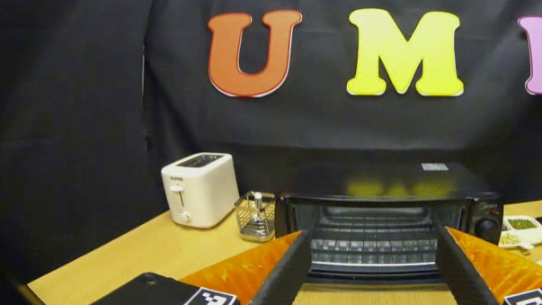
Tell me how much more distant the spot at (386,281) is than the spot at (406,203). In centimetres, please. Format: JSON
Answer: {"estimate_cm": 5.5}
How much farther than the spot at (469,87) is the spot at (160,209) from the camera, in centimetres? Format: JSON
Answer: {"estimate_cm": 36.6}
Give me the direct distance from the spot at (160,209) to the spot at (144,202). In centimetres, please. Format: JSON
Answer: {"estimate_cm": 7.6}
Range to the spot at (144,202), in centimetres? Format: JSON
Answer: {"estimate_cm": 92.7}
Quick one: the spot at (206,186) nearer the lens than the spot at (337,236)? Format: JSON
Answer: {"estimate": false}
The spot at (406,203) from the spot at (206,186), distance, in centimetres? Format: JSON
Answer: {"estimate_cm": 43.2}
